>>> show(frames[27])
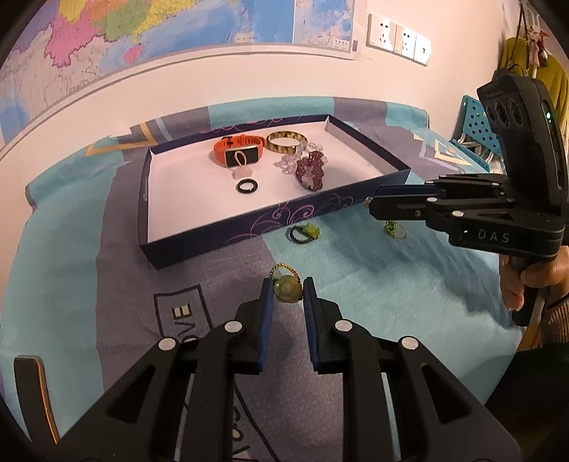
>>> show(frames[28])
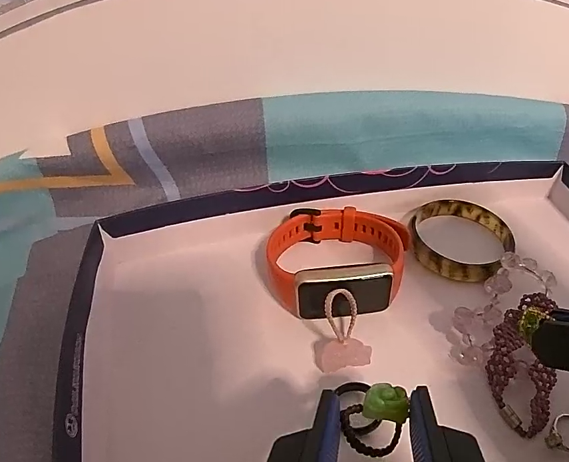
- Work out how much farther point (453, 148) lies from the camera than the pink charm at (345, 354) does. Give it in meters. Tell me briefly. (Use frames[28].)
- 0.130 meters, approximately.
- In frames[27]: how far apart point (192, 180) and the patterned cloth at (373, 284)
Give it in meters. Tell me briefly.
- My estimate is 0.222 meters.
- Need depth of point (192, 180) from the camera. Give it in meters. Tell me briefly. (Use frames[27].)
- About 0.237 meters from the camera.
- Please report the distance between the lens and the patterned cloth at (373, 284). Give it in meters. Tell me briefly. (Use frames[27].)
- 0.163 meters from the camera.
